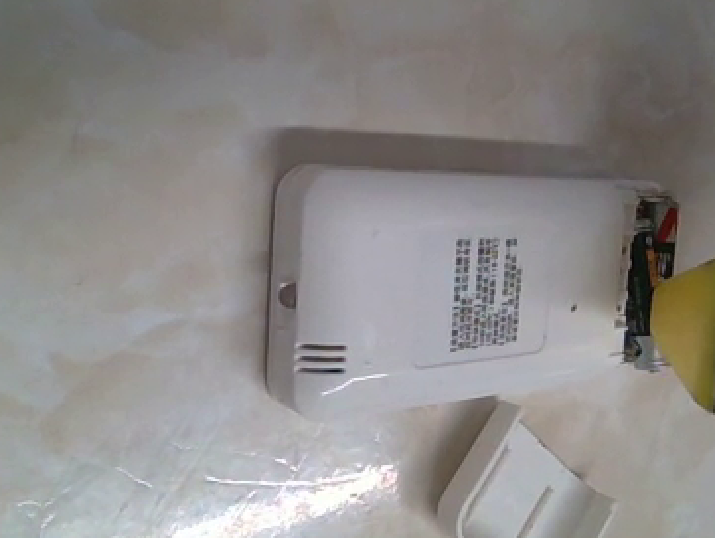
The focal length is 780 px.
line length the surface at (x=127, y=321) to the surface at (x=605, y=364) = 12.4 cm
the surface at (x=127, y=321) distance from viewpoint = 15.2 cm
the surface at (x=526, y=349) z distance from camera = 18.9 cm
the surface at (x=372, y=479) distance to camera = 19.0 cm
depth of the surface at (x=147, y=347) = 15.5 cm
